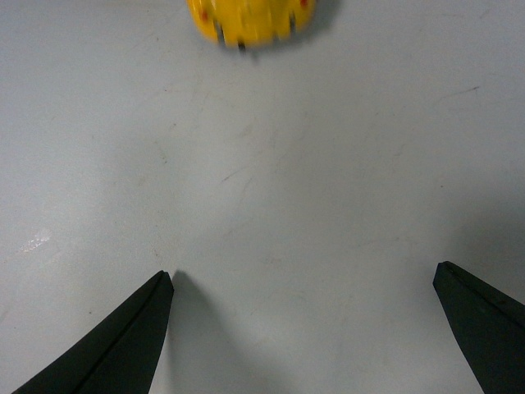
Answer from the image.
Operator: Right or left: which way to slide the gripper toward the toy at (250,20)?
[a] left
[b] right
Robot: a
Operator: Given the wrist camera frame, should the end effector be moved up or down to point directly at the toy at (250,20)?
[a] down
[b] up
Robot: b
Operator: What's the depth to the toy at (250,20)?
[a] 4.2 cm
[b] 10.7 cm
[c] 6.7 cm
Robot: b
